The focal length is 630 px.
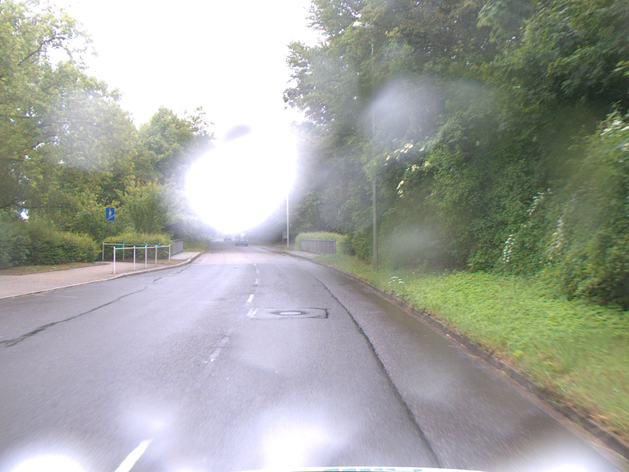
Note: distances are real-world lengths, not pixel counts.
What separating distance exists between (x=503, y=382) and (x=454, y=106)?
11.4 m

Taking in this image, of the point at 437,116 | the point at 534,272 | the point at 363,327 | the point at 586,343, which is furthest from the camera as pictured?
the point at 437,116

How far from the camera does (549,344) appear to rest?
7161 millimetres

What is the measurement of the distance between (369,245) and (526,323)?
19.5m

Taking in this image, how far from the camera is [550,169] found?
52.5ft

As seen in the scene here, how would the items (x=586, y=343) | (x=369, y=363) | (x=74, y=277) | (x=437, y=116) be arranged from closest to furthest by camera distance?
1. (x=586, y=343)
2. (x=369, y=363)
3. (x=437, y=116)
4. (x=74, y=277)

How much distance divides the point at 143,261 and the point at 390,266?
55.3 feet

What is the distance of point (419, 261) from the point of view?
66.9 ft

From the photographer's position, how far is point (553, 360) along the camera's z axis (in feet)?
21.5

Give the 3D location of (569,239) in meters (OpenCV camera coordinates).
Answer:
(4.36, 0.06, 10.71)

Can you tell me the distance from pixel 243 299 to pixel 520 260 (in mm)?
6659

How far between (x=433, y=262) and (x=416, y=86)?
6336mm

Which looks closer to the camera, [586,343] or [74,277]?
[586,343]

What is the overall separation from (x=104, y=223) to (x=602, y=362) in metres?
35.9

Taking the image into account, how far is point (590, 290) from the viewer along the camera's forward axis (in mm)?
9508

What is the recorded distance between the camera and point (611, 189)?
8.71 m

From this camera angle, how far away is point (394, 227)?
76.4 feet

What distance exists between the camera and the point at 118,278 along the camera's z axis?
2474 centimetres

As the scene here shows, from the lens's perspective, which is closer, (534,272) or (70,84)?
(534,272)

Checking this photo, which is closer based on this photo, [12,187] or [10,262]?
[10,262]

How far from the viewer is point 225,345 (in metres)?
8.88

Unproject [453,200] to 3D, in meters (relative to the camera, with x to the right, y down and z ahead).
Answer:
(3.67, -0.90, 16.54)

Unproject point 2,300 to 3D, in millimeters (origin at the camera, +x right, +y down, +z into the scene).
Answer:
(-8267, 1636, 17202)
